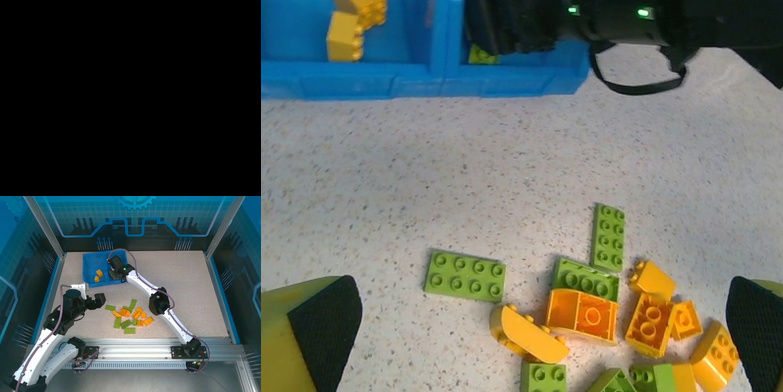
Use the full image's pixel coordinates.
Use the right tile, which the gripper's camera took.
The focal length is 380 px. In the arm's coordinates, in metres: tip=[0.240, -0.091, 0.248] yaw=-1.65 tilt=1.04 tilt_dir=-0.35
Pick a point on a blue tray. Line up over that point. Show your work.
Blue tray: pixel (343, 80)
Going straight down, the gripper lands at: (413, 345)
Offset right in the image ≈ -0.091 m
Offset up in the image ≈ 0.184 m
Image right, in the arm's axes = (cos(yaw), sin(yaw)) = (cos(-1.65), sin(-1.65)) = (-0.079, -0.997)
Image up, in the arm's axes = (-sin(yaw), cos(yaw)) = (0.997, -0.079)
Move = offset right · image right + offset up · image up = -0.091 · (-0.079, -0.997) + 0.184 · (0.997, -0.079) = (0.191, 0.076) m
New position = tip + move = (0.240, -0.091) + (0.191, 0.076) = (0.431, -0.015) m
Length of the move = √(0.191² + 0.076²) = 0.206 m
Already lined up (within 0.02 m)? 0.206 ≥ 0.02, so no
